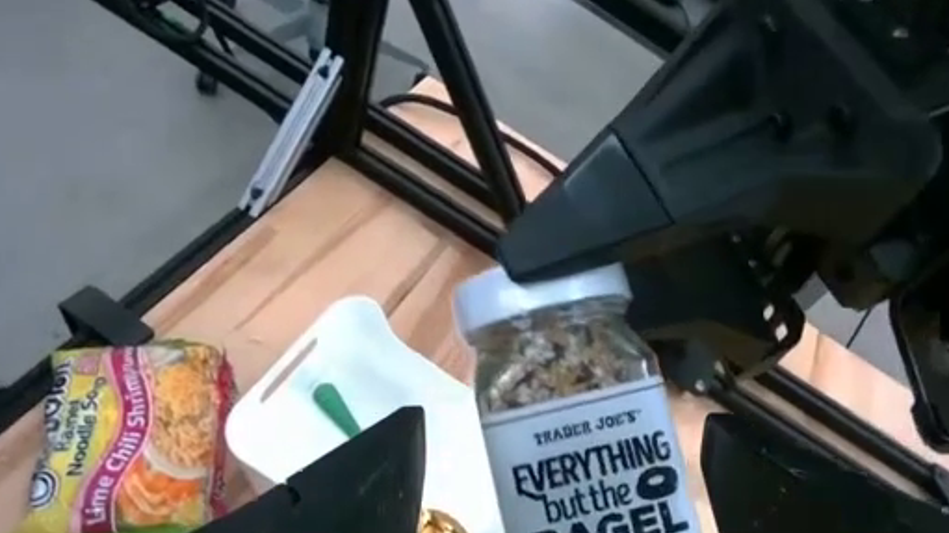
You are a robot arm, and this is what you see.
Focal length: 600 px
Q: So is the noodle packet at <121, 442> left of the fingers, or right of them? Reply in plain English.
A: Left, I think.
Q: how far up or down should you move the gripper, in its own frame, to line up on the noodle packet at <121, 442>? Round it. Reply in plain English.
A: Roughly 13 cm down.
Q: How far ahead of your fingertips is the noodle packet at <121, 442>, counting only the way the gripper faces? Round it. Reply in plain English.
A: 22 cm more.
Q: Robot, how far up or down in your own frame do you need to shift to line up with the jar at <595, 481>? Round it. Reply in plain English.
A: Should be 2 cm down.
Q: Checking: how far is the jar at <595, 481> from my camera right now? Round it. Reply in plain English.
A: 13 cm from the camera.
